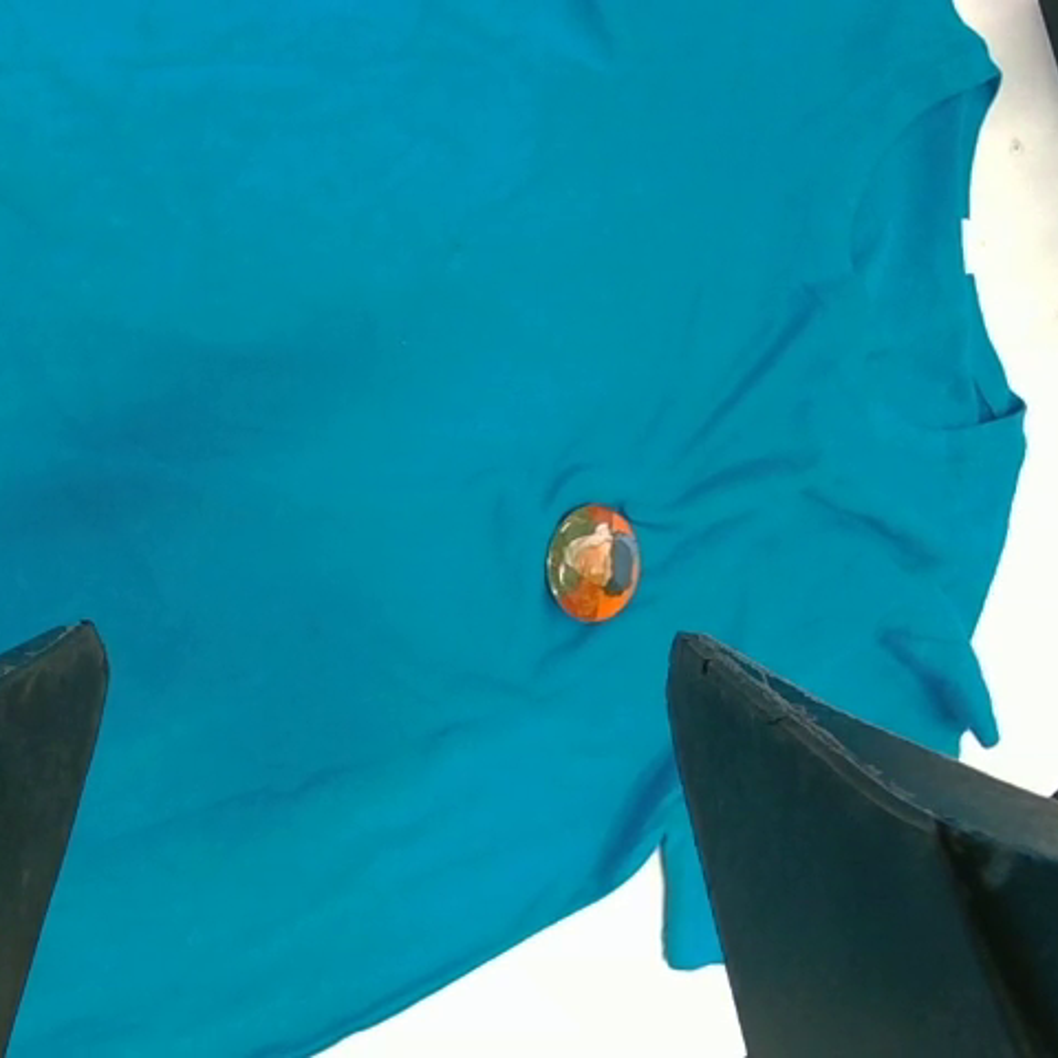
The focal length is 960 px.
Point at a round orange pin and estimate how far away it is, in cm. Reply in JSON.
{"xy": [594, 563], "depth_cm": 35.7}
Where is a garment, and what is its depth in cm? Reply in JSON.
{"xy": [150, 318], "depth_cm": 29.0}
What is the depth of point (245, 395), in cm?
30.5
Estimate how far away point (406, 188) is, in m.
0.323
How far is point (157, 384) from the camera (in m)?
0.292
